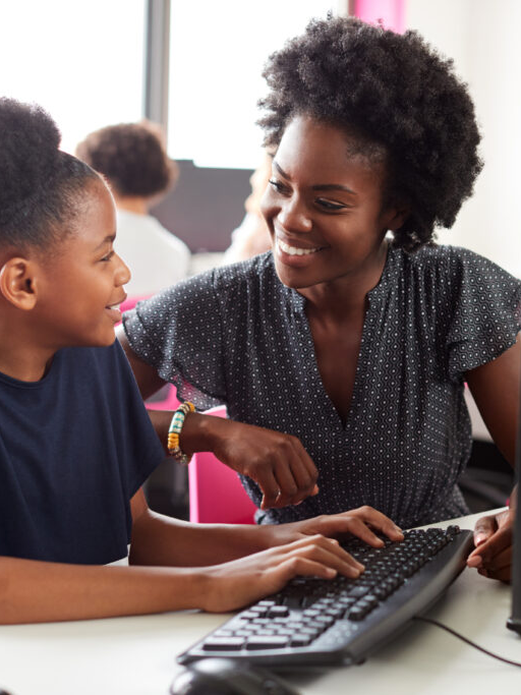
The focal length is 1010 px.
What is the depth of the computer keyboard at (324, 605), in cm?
88.4
